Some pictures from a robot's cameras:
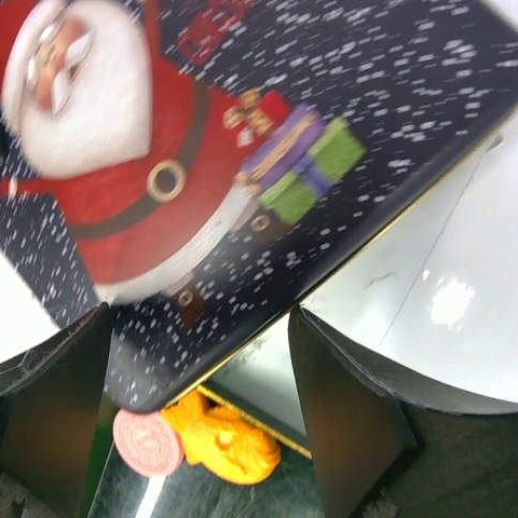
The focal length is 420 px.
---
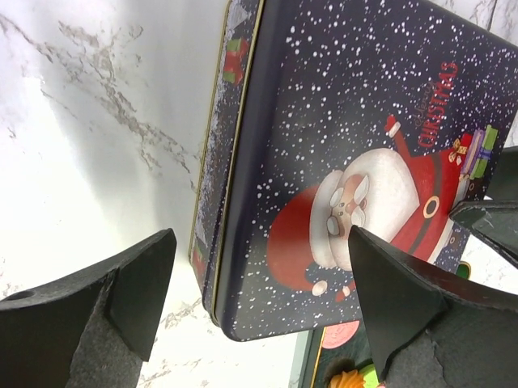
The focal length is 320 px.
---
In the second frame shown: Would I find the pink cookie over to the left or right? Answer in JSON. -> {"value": "right"}
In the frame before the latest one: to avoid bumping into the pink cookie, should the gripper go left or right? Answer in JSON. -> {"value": "right"}
